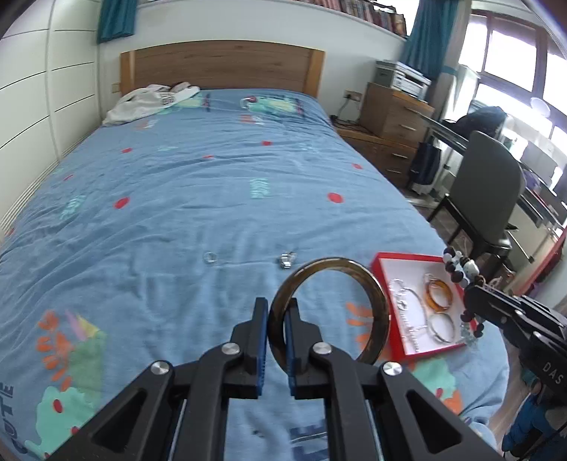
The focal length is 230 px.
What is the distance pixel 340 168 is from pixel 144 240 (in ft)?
2.132

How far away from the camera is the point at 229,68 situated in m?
1.344

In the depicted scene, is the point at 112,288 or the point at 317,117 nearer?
the point at 112,288

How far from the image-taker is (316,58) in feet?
4.535

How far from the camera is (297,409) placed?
223mm

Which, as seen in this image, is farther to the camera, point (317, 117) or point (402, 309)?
point (317, 117)

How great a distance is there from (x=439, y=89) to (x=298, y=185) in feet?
6.152

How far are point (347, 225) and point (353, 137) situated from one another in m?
1.307

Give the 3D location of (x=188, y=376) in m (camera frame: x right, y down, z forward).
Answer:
(-0.033, 0.051, 0.063)

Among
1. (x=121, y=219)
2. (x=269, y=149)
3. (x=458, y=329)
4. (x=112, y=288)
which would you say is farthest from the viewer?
(x=269, y=149)

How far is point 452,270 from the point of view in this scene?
135mm

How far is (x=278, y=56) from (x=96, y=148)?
1.369m

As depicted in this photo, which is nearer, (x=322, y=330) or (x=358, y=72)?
(x=322, y=330)

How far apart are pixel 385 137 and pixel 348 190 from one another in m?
1.287

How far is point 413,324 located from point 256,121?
3.529 feet

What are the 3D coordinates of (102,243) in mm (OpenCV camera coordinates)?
(-353, 20, 347)

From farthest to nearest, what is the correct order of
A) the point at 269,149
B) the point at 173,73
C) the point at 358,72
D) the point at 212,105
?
the point at 358,72, the point at 173,73, the point at 212,105, the point at 269,149

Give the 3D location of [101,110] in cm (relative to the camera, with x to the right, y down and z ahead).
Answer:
(-151.8, -105.2, 127.9)

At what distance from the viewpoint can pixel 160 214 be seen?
1.426 ft

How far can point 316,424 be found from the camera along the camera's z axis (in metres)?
0.211

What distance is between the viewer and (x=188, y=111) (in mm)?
1075

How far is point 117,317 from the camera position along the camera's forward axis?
0.863 ft

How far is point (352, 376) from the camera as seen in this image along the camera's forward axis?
0.061 metres
